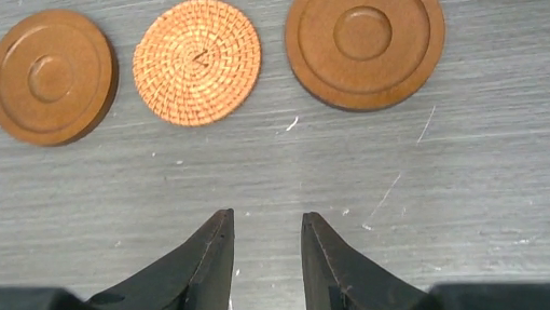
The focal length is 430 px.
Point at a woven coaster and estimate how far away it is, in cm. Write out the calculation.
Pixel: (197, 56)
Edges: (151, 109), (244, 16)
Apparent size = √((244 - 151)² + (109 - 16)²) = 132 px
Real size ≈ 9.8 cm
Depth = focal length × real size / apparent size = 430 × 9.8 / 132 = 31.9 cm
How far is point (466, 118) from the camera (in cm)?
28.7
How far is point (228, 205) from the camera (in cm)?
30.5
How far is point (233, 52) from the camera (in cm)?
31.3
